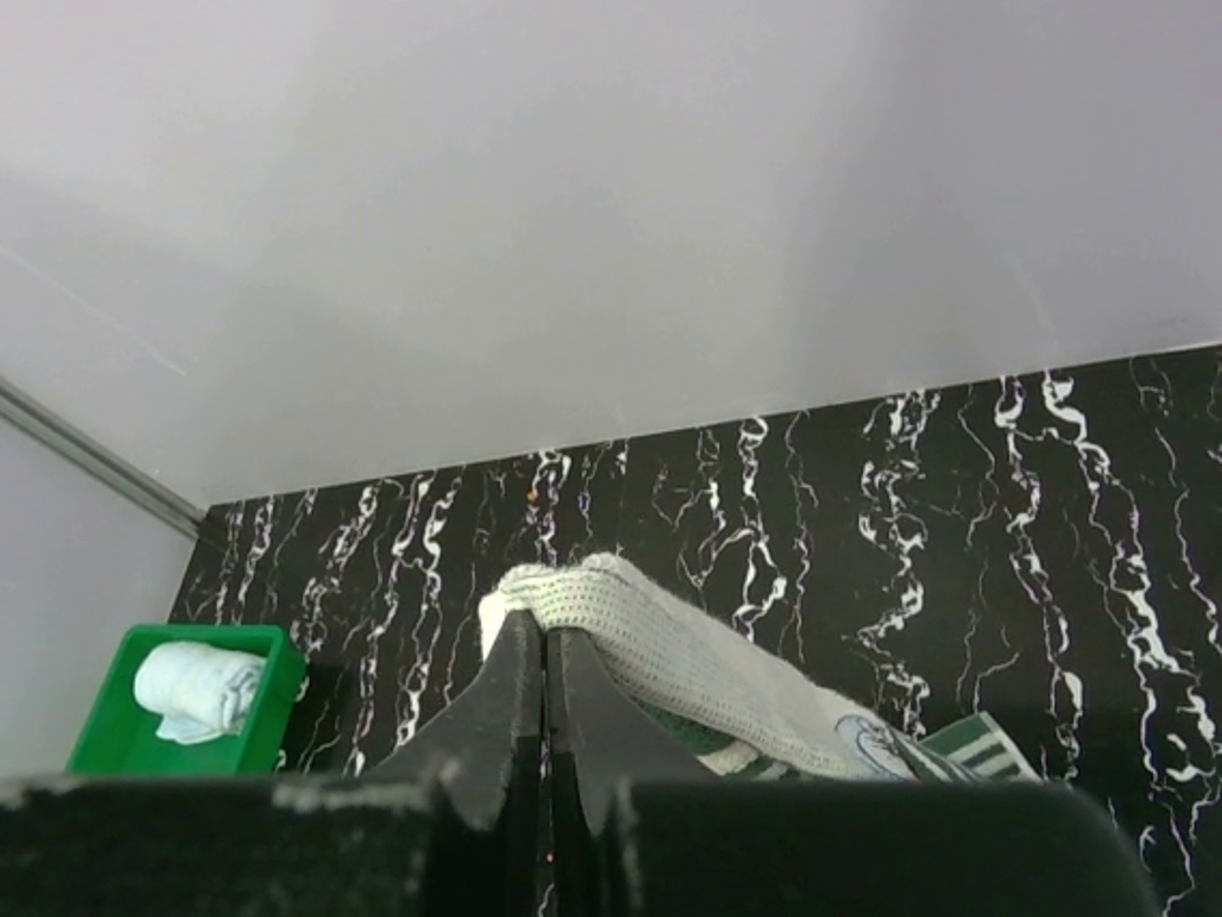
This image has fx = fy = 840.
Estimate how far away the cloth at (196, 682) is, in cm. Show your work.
Actual size ≈ 11.1 cm
Edges: (183, 744), (205, 646)
Apparent size = sqrt((205 - 183)^2 + (744 - 646)^2) = 100 px
Distance from the camera = focal length * actual size / apparent size = 840 * 11.1 / 100 = 93.2 cm
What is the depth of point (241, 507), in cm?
108.5
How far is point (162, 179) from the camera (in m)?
0.639
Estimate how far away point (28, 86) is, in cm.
58.0
